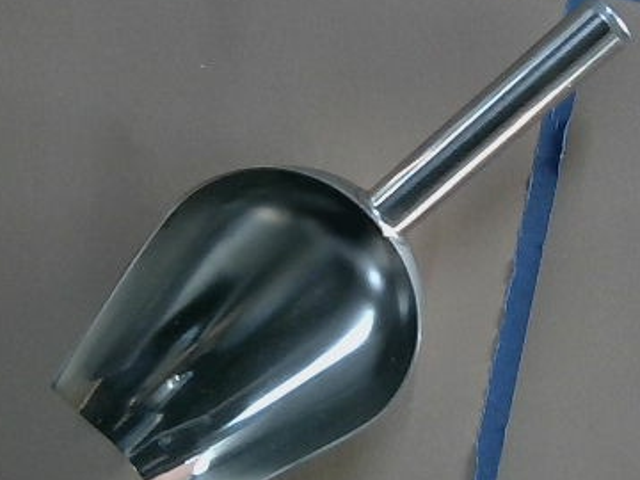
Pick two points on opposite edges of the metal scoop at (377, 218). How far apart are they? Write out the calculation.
Actual size ≈ 23.2 cm
Endpoints: (121, 450), (609, 9)
Size in pixels = sqrt((609 - 121)^2 + (450 - 9)^2) = 658 px
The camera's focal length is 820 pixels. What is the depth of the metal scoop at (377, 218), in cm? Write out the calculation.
Distance from the camera = focal length * actual size / size in pixels = 820 * 23.2 / 658 = 28.9 cm
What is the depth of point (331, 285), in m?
0.279
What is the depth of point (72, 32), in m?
0.309
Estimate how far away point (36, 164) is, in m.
0.314
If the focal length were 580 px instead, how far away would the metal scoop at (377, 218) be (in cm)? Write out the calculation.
Distance from the camera = focal length * actual size / size in pixels = 580 * 23.2 / 658 = 20.4 cm
